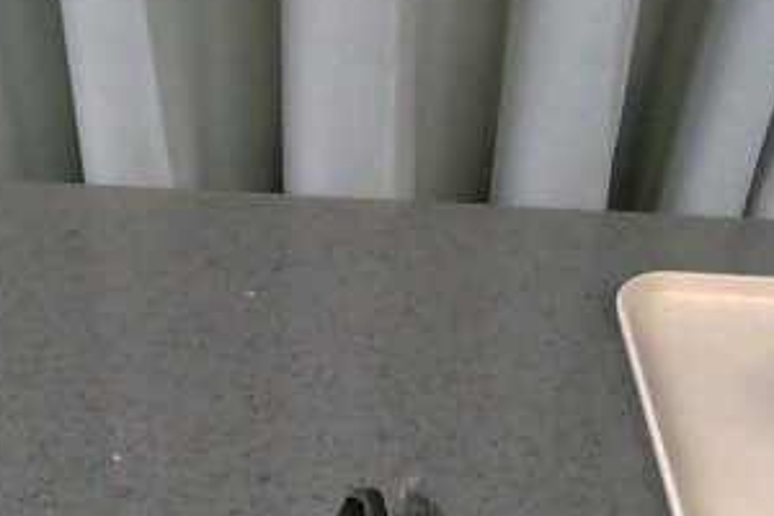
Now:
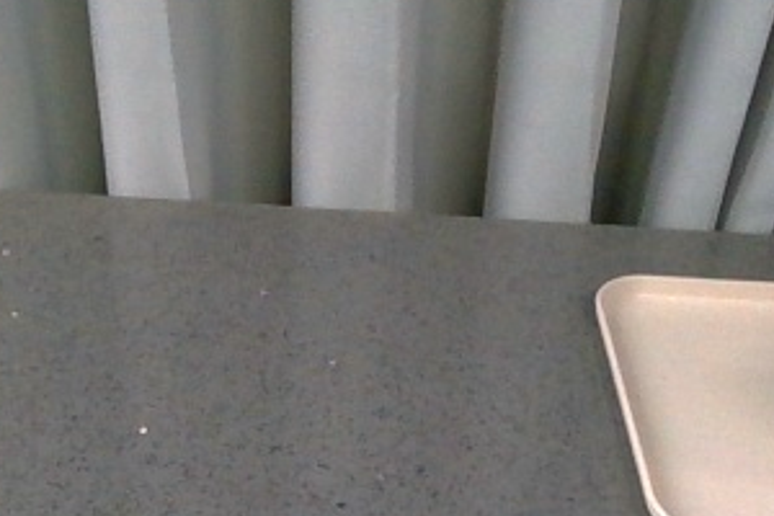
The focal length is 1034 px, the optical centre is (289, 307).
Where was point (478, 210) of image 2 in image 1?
[485, 195]
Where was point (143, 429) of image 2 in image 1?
[116, 456]
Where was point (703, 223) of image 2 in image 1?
[730, 208]
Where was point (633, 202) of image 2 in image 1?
[653, 184]
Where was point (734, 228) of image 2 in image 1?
[764, 213]
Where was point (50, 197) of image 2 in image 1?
[21, 186]
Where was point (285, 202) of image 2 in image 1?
[275, 188]
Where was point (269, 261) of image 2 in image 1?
[258, 258]
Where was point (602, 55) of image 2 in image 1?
[621, 29]
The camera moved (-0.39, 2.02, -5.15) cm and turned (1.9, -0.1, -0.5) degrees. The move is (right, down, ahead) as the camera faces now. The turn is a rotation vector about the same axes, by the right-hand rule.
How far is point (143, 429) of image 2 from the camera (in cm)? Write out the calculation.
Match in image 1: (116, 456)
Lens distortion: small
Without the rotation = (116, 456) rotated by (-1.9, 0.1, 0.5) degrees = (115, 490)
Parallax in y = 490 - 429 = 61 px
Pixels from centre = 490 - 307 = 183 px
Depth = (focal length × move down - pixels from centre × move ahead) / parallax = (1034 × 2.02 - 183 × (-5.15)) / 61 = (2088.68 - (-942.45)) / 61 = 3031.13 / 61 = 49.7 cm
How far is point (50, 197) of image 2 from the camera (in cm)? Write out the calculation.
Match in image 1: (21, 186)
Lens distortion: small
Without the rotation = (21, 186) rotated by (-1.9, 0.1, 0.5) degrees = (25, 218)
Parallax in x = 25 - 50 = -25 px
Pixels from centre = 25 - 289 = -264 px
Depth = (focal length × move right - pixels from centre × move ahead) / parallax = (1034 × (-0.39) - (-264) × (-5.15)) / (-25) = (-403.26 - 1359.6) / (-25) = -1762.86 / (-25) = 70.5 cm
